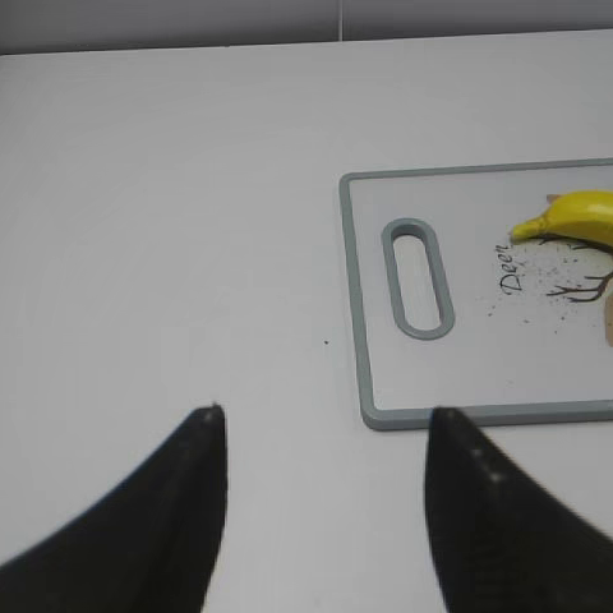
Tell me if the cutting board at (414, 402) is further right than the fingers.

Yep.

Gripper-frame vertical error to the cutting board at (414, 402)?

Down by 12.7 cm.

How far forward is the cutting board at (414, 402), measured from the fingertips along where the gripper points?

Approx. 23.4 cm.

